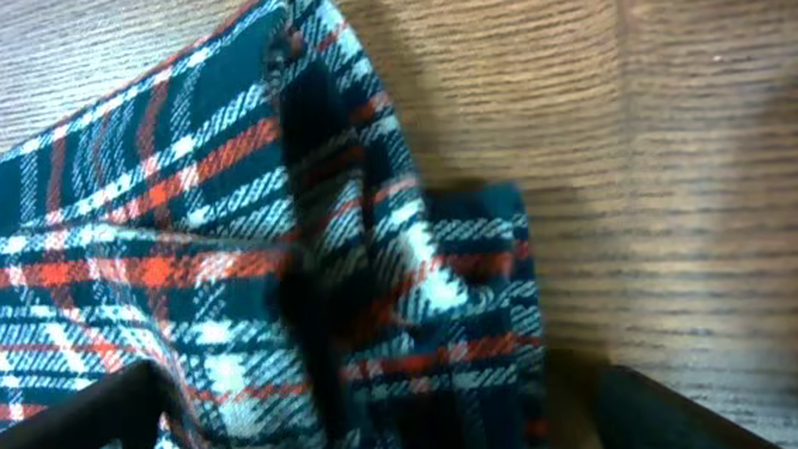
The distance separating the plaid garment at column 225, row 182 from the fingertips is 2.1 inches.
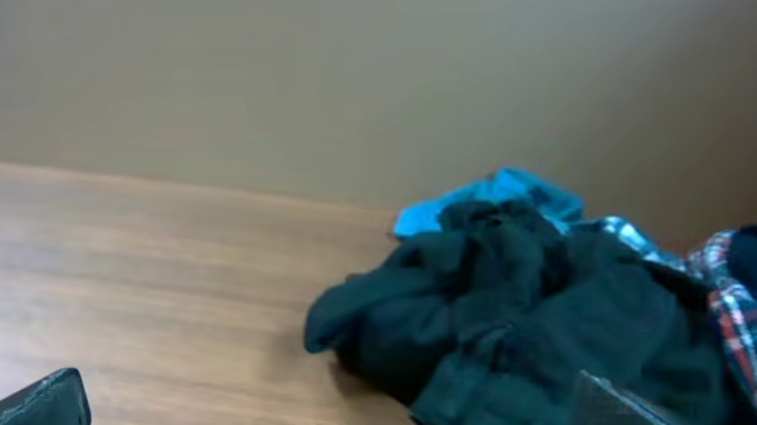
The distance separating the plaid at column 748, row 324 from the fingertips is 10.2 inches.
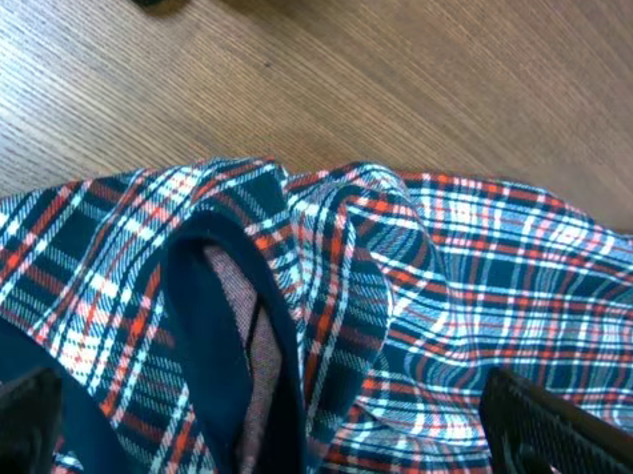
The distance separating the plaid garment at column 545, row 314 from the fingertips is 12.0 inches.
